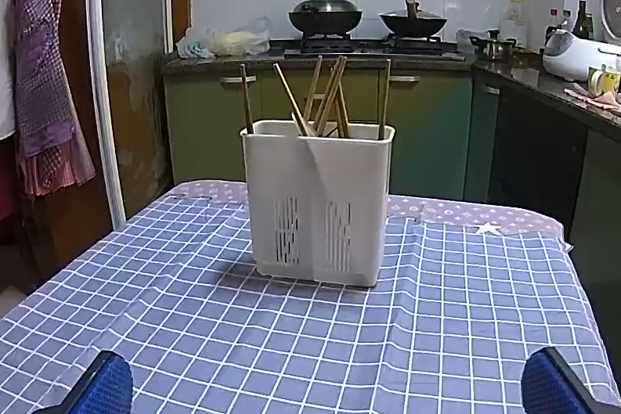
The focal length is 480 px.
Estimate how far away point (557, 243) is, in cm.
58.3
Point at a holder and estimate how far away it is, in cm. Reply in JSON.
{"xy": [317, 210], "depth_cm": 47.3}
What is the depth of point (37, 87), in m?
1.218
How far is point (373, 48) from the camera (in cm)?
201.0
